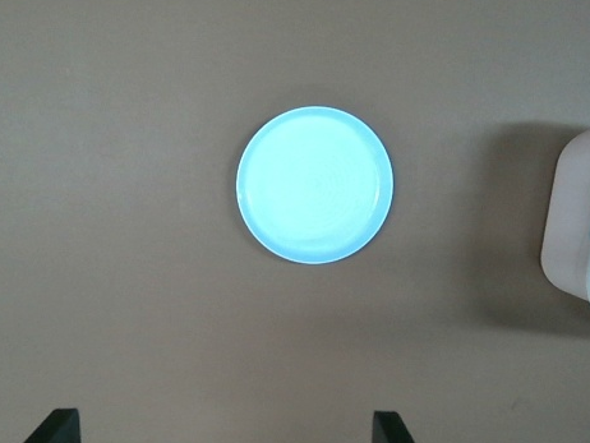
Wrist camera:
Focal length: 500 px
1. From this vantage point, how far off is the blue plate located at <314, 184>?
approx. 60.0cm
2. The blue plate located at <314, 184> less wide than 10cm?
no
